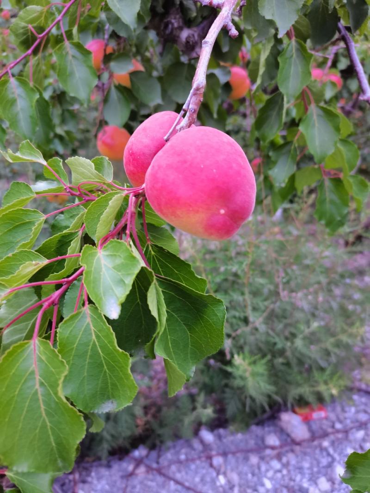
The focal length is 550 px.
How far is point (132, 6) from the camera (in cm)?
32.5
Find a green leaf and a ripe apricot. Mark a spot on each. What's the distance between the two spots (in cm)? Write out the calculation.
Green leaf: at (96, 362), depth ≈ 24.9 cm
Ripe apricot: at (202, 184), depth ≈ 26.0 cm
Gap in the image plane ≈ 9.6 cm
Depth gap = 26.0 - 24.9 = 1.1 cm
Distance = √(gap in the image plane² + depth gap²) = √(9.6² + 1.1²) = 9.7 cm
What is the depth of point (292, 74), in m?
0.363
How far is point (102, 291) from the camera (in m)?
0.239
